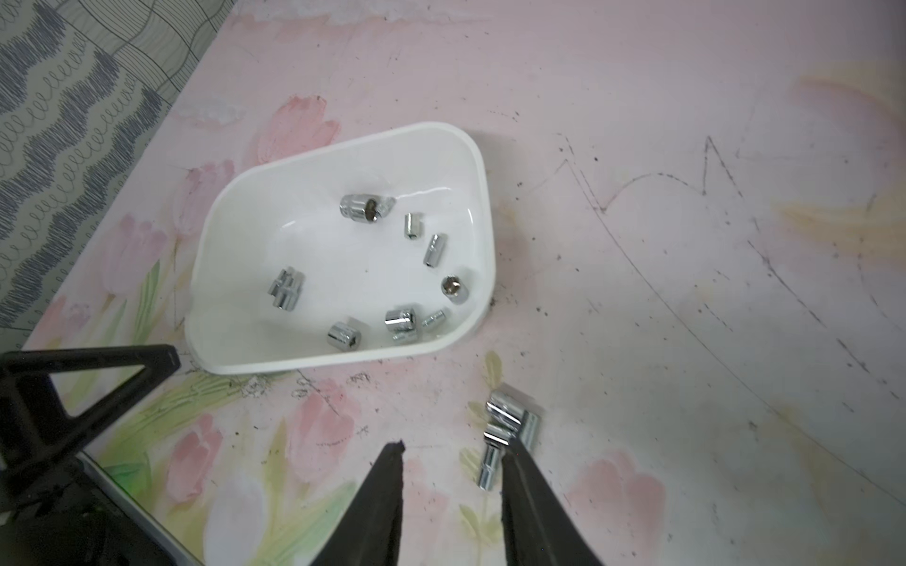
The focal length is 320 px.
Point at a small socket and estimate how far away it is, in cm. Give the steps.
Pixel: (439, 240)
Edges: (429, 266), (440, 233)
Apparent span = sqrt((440 - 429)^2 + (266 - 233)^2) = 35 px
True span ≈ 3.0 cm
Depth = focal length * true span / apparent span = 320 * 3.0 / 35 = 27.4 cm
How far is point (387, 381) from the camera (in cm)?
26.1
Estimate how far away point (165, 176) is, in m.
0.42
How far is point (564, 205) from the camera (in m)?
0.27
